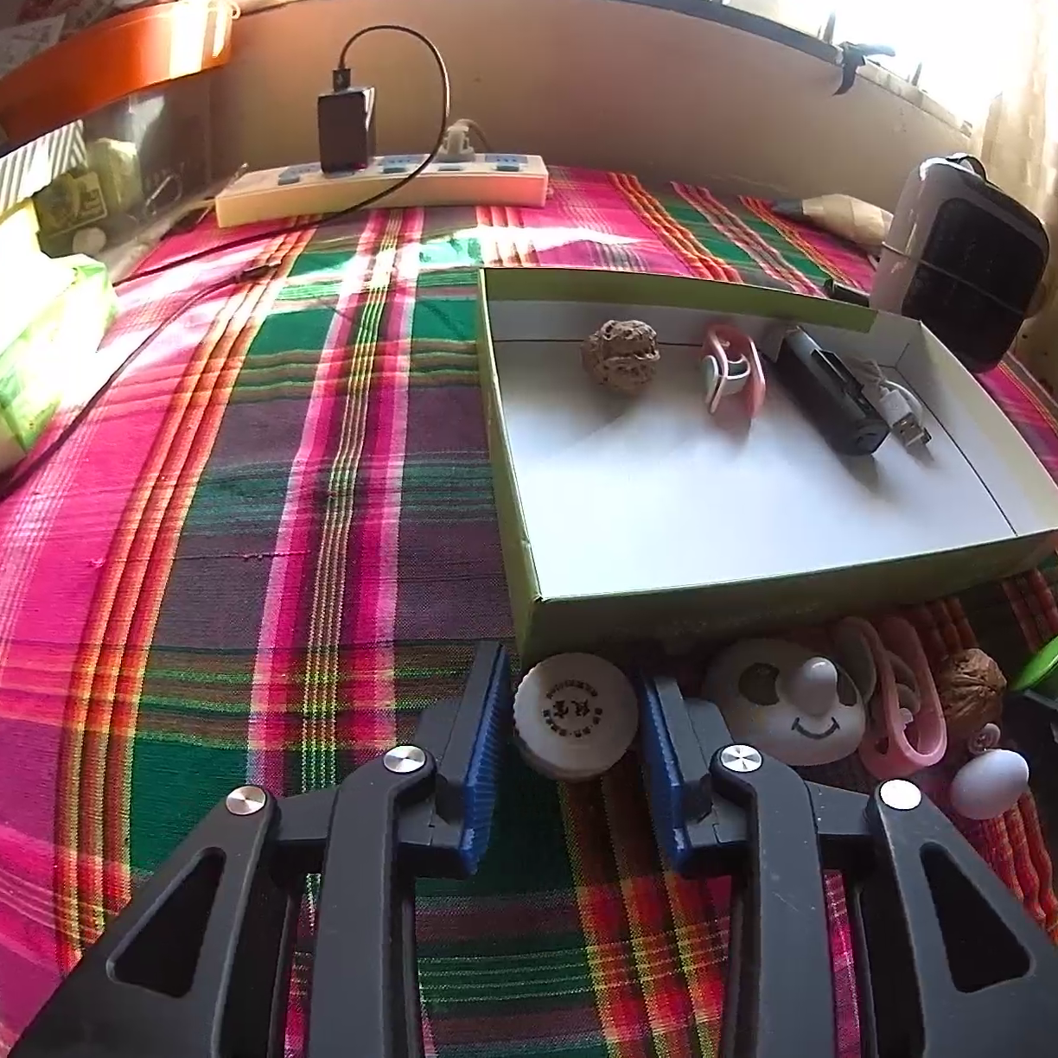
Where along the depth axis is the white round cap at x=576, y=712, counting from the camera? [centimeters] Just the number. 10.7
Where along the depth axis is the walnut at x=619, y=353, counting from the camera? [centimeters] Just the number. 18.3
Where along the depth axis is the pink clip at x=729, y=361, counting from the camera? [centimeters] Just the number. 20.5
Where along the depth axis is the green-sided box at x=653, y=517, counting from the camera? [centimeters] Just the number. 16.5
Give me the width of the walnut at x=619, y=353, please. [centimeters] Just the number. 2.8
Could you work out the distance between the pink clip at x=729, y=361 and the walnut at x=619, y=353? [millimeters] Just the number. 53
